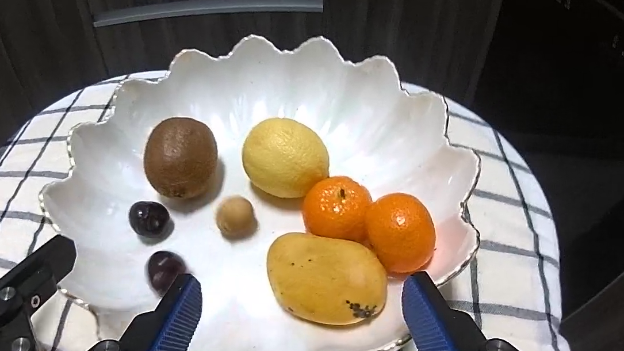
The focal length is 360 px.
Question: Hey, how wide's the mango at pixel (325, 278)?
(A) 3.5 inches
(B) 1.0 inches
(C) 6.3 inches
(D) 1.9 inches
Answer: (D)

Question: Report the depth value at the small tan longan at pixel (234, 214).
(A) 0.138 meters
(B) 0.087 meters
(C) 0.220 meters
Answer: (C)

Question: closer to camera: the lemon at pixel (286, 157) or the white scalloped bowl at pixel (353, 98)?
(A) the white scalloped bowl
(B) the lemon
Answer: (B)

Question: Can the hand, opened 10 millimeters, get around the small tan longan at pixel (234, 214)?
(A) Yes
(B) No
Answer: (B)

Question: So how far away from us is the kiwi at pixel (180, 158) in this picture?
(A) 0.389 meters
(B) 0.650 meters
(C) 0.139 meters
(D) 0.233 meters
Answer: (D)

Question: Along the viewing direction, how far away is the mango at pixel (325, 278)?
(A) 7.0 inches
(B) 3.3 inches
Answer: (A)

